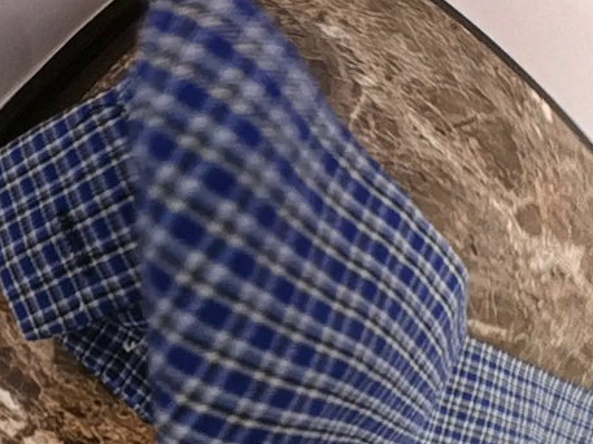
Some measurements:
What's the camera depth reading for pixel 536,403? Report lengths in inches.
5.9 inches
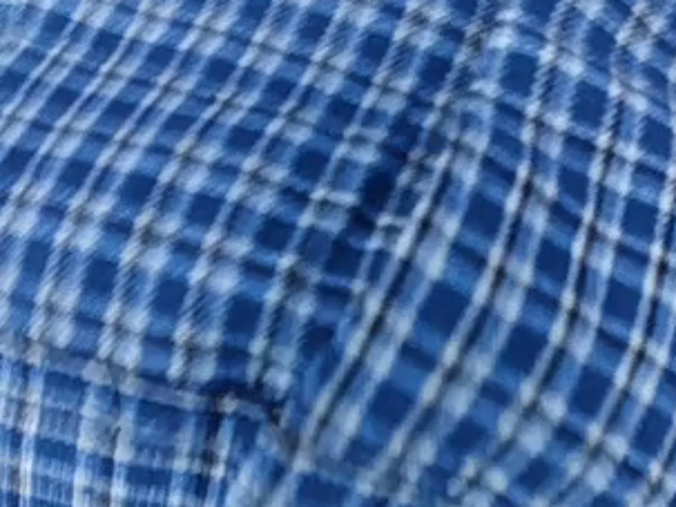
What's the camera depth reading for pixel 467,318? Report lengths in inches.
3.0 inches
